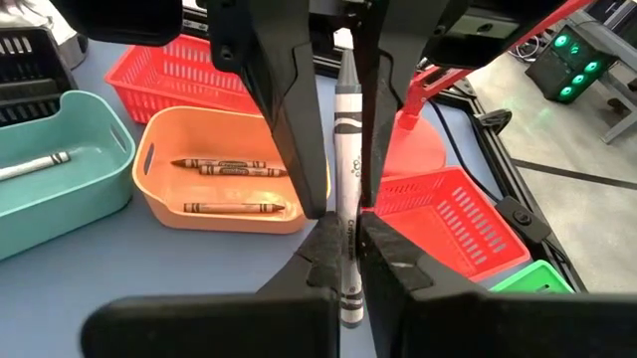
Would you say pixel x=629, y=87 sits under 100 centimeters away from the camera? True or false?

False.

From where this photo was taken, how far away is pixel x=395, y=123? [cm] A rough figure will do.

42 centimeters.

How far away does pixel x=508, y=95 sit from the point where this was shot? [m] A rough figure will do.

2.50 meters.

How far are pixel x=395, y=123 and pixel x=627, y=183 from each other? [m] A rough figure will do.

2.62 meters.

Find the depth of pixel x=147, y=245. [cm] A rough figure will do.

26 centimeters.

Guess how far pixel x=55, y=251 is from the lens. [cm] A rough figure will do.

24 centimeters.

